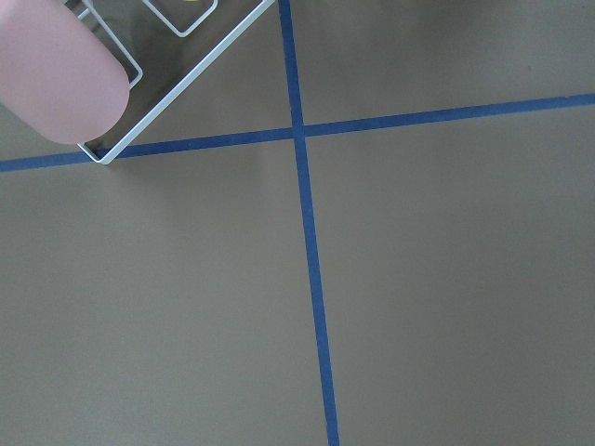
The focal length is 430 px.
Need depth of the spot at pixel [390, 211] from the camera. I need it in cm.
37.8 cm

Need depth of the spot at pixel [327, 255] from the camera. I need it in cm.
37.9 cm

Need depth of the spot at pixel [390, 268] from the camera. I need it in cm.
37.8 cm

